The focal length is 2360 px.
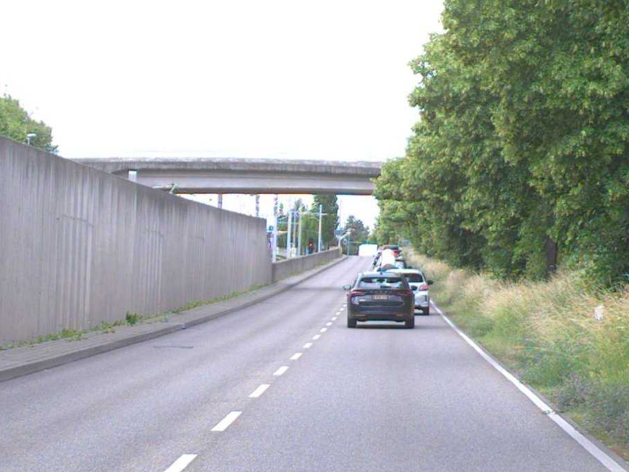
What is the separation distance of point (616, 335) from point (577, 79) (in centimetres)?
993

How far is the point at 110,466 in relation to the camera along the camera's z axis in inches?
717

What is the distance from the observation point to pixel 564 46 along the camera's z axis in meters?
39.7

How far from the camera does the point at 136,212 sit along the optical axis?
52.4 metres

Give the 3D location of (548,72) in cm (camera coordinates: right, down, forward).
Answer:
(394, -274, 3976)

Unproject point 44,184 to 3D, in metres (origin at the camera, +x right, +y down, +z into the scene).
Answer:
(-4.46, -0.84, 39.34)

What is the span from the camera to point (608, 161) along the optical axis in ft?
129

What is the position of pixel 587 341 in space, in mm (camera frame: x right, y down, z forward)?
(3713, 1427, 32029)

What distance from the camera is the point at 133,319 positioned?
52581 mm

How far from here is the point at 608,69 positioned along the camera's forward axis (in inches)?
1533

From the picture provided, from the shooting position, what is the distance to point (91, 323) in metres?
45.5

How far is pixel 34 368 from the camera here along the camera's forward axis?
32.3 meters

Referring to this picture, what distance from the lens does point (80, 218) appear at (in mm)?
43739
